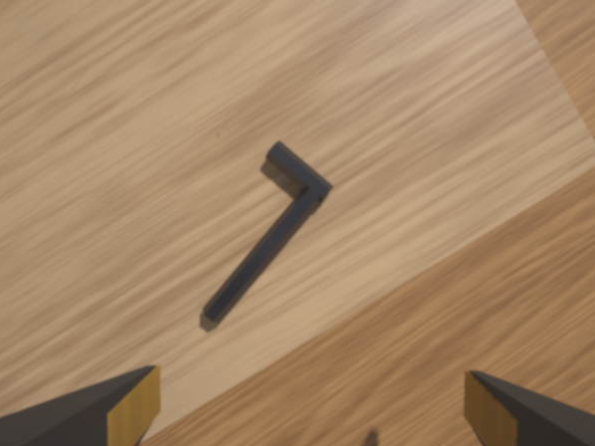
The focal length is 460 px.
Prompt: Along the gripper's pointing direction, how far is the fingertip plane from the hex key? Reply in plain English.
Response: Approximately 0.034 m.

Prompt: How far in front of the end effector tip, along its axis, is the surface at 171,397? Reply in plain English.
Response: Estimated 0.041 m.

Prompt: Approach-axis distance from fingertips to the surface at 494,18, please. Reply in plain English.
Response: 0.042 m in the pointing direction.

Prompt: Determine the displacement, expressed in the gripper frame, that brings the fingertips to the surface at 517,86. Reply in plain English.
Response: Roughly 0.077 m to the right, 0.101 m up and 0.042 m forward.

